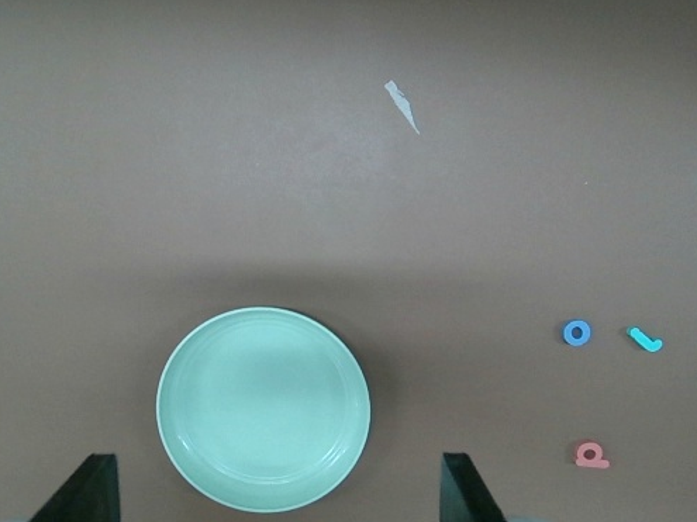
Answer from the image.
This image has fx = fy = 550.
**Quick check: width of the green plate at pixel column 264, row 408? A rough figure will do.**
~8 inches

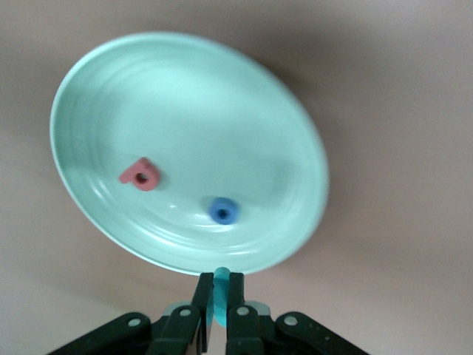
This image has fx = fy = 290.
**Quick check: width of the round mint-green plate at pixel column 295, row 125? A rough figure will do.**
~8 inches

